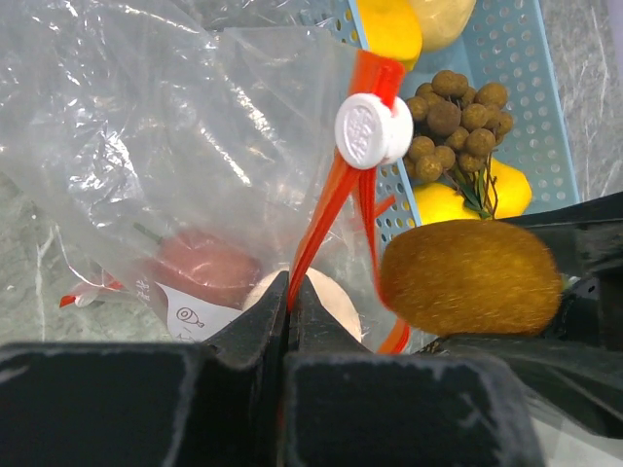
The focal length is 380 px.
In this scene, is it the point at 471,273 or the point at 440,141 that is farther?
the point at 440,141

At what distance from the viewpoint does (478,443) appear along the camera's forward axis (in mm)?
32

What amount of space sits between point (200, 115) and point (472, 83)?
307 mm

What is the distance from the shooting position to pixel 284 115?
0.325 metres

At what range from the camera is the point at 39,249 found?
0.256m

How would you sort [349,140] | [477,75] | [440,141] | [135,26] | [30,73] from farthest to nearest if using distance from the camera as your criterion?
1. [477,75]
2. [440,141]
3. [135,26]
4. [30,73]
5. [349,140]

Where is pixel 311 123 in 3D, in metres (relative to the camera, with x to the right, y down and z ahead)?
(0.001, -0.098, 0.330)

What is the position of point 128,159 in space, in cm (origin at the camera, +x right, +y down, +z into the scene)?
(-13.4, -5.7, 27.9)

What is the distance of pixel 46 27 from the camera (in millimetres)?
255

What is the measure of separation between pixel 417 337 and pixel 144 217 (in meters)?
0.288

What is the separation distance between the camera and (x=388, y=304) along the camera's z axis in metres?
0.158

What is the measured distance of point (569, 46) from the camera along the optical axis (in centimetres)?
51.1

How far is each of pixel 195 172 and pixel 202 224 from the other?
41 mm

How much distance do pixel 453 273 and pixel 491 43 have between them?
0.360m

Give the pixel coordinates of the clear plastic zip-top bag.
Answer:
[195, 126]

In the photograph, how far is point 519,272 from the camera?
13.4cm

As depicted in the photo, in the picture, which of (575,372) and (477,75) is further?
(477,75)

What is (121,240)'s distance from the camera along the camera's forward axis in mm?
275
